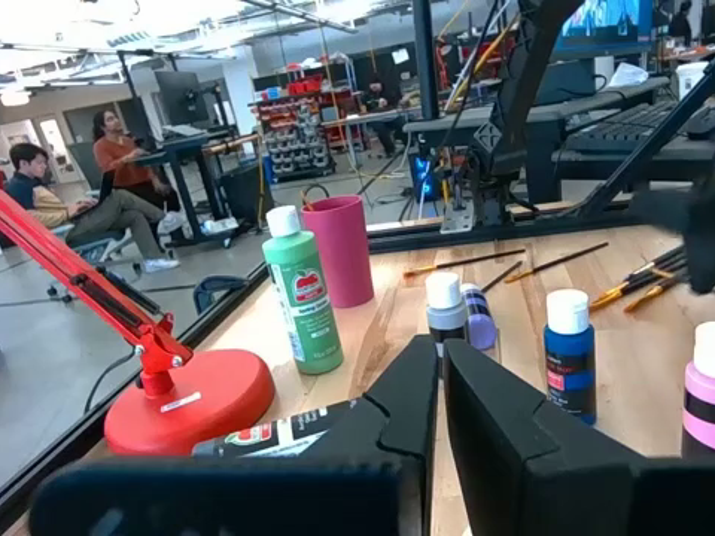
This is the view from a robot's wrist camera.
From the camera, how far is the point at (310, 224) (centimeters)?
58.9
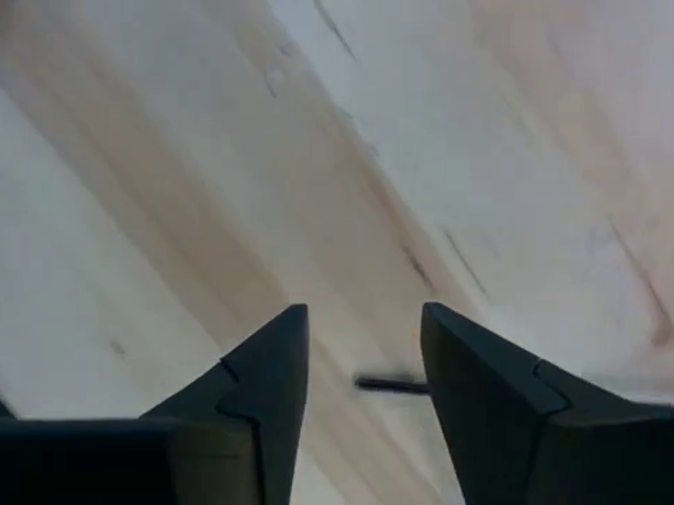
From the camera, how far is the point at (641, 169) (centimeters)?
12.6
